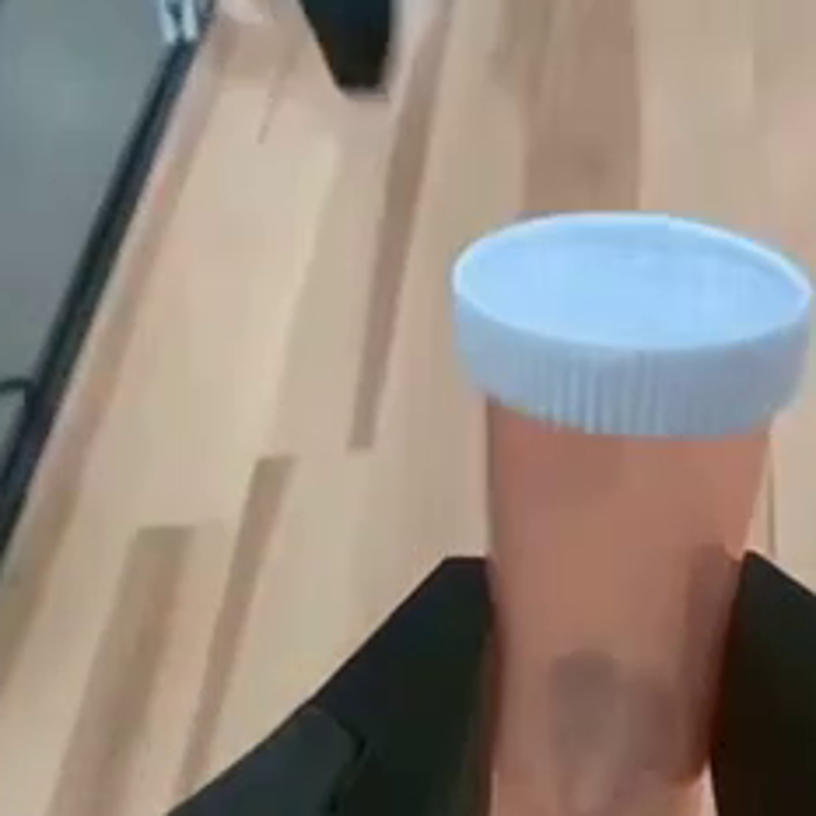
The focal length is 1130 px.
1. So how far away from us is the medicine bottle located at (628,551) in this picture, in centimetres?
About 8.2 centimetres
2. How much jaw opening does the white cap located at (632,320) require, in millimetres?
About 24 millimetres
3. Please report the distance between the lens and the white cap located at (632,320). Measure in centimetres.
About 7.4 centimetres
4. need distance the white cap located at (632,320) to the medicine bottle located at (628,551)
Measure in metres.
About 0.018 metres
